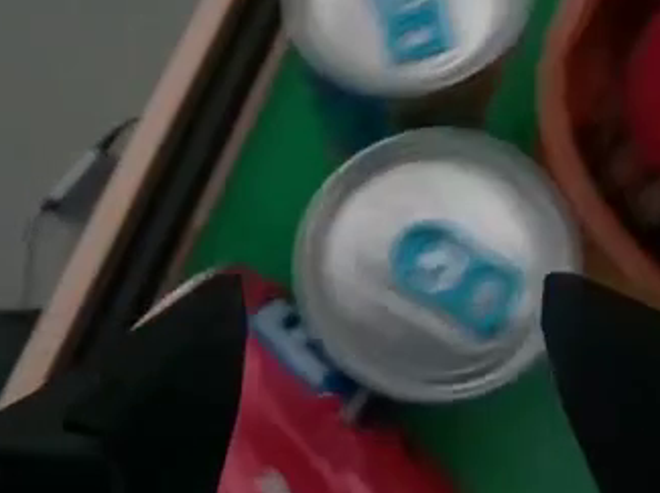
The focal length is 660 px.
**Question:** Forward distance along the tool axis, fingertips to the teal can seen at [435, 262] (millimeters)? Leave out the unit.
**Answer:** 14

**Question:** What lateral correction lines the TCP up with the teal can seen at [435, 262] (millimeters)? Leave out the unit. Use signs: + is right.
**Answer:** 10

